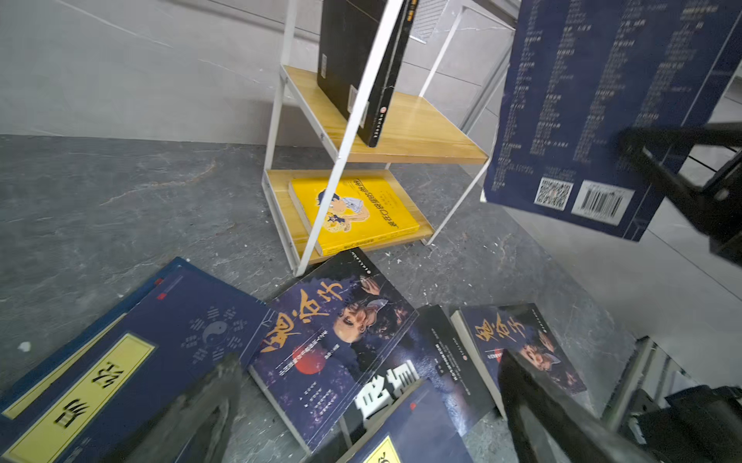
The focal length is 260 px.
Q: What is the current distance between the fingertips and the yellow book @ <367, 217>? Reply in plain English.
A: Straight-line range from the fingertips to the yellow book @ <367, 217>: 36.8 cm.
Q: Check: the dark book @ <346, 317> lies to the left of the end effector? Return a boolean.
A: true
Q: Tell me the sideways offset of the navy book @ <614, 66> relative to the end effector. Reply in plain English.
A: The lateral offset of the navy book @ <614, 66> from the gripper fingertips is 17.6 cm right.
Q: Along the line the hand is pointing, how far ahead of the fingertips does the navy book @ <614, 66> lie? Reply in plain English.
A: The forward offset of the navy book @ <614, 66> from the gripper's fingertips along the approach axis is 15.1 cm.
Q: What up/down adjustment of the end effector, in its own frame, centers it on the navy book @ <614, 66>? Reply in plain English.
A: To bring the jaws onto the navy book @ <614, 66> vertically in the wrist view, the gripper should travel 9.7 cm up.
Q: remaining end effector advance to the dark book @ <346, 317>? Reply in plain English.
A: In the pointing direction, the distance still to close between the jaws and the dark book @ <346, 317> is 19.1 cm.
